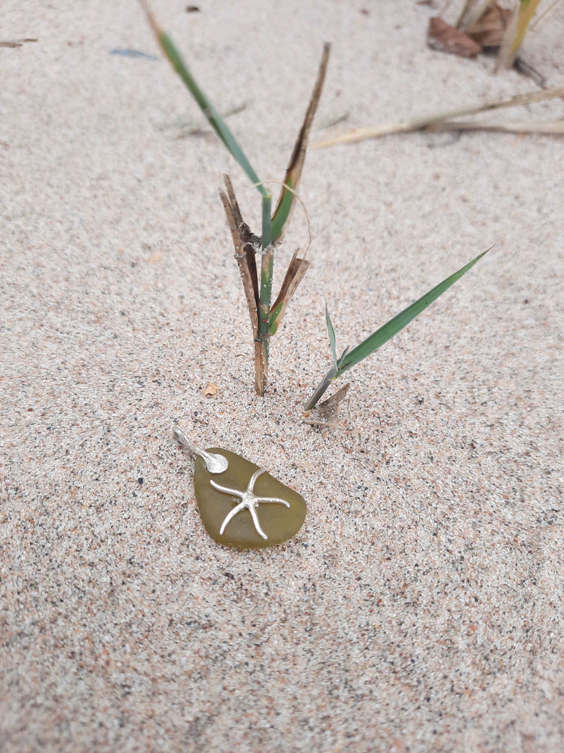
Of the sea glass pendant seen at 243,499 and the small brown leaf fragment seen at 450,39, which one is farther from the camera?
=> small brown leaf fragment
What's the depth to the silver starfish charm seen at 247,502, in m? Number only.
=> 0.136
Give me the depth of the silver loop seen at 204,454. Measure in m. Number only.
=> 0.143
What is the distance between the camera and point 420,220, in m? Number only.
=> 0.216
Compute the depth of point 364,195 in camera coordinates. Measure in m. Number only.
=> 0.221
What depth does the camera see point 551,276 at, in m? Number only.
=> 0.202
